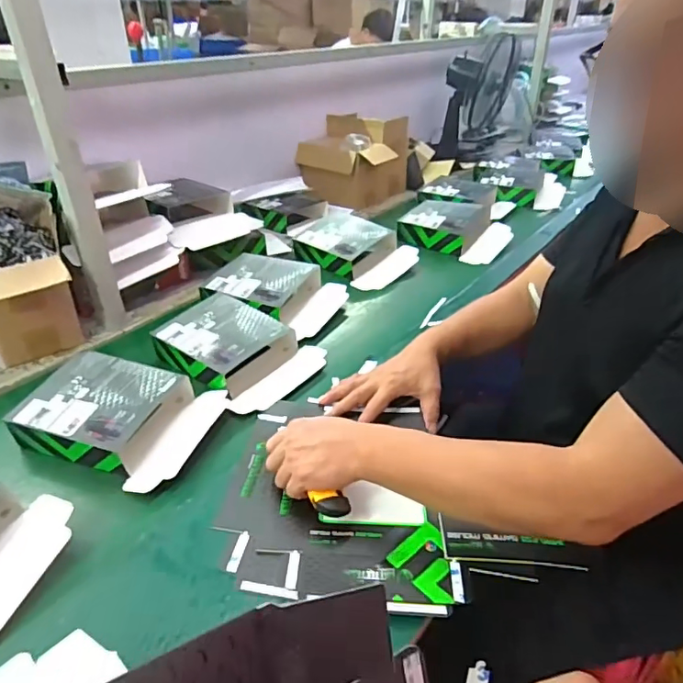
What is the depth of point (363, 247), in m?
1.18
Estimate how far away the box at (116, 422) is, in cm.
72.1
